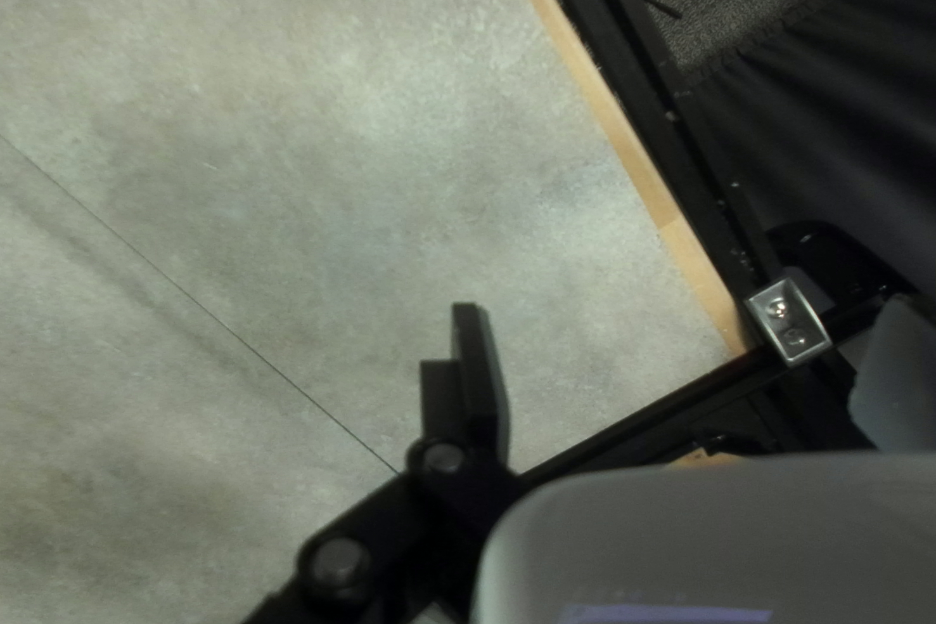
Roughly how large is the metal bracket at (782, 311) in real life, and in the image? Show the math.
Physical size ≈ 3.4 cm
Edges: (765, 286), (812, 356)
Apparent size = sqrt((812 - 765)^2 + (356 - 286)^2) = 84 px
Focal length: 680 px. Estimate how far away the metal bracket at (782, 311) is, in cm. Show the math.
Depth = focal length * physical size / apparent size = 680 * 3.4 / 84 = 27.5 cm
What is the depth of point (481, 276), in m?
0.271
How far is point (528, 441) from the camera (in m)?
0.325
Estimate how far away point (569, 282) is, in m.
0.275
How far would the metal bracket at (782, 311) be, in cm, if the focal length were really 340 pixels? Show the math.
Depth = focal length * physical size / apparent size = 340 * 3.4 / 84 = 13.8 cm
